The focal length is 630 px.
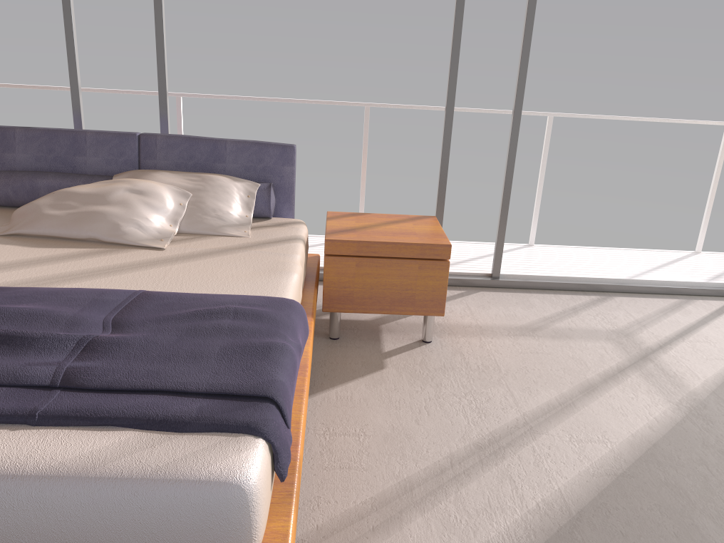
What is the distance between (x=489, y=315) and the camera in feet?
12.3

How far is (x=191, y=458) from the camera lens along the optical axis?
1.42 meters

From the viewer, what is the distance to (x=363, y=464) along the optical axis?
2.35 metres

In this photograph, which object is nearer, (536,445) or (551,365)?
(536,445)

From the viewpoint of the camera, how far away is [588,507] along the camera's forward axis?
2.19 meters

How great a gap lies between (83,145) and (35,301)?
5.00 ft

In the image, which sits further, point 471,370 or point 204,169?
point 204,169

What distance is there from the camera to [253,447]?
149cm

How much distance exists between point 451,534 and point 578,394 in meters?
1.18

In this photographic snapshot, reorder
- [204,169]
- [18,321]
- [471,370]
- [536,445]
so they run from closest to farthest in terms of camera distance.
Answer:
[18,321] < [536,445] < [471,370] < [204,169]

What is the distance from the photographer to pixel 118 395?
5.31ft

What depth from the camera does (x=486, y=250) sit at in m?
4.73

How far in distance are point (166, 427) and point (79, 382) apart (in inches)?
12.0

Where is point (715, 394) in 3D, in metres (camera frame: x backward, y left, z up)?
(-2.99, -1.68, -0.58)

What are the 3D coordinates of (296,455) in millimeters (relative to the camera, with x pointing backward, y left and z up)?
(-1873, 193, -546)

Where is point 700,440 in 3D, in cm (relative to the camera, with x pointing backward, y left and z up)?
(-262, -140, -70)

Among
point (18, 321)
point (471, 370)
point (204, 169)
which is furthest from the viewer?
point (204, 169)

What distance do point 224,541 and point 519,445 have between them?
57.0 inches

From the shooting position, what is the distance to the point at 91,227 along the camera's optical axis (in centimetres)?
281

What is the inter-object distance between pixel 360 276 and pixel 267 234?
0.50 metres

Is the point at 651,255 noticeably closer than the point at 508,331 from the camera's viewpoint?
No

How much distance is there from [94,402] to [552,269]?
3481 millimetres

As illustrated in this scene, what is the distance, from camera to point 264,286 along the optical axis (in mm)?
2443
